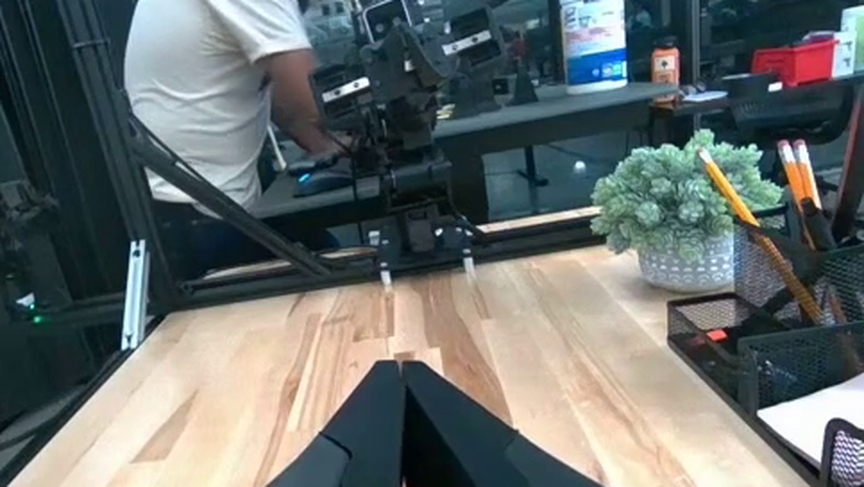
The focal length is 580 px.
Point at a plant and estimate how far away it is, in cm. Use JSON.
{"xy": [666, 212], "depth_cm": 50.2}
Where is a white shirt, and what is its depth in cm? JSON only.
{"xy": [217, 20], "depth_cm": 99.8}
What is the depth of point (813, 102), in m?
2.006
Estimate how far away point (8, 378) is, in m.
2.266
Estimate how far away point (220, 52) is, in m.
1.028
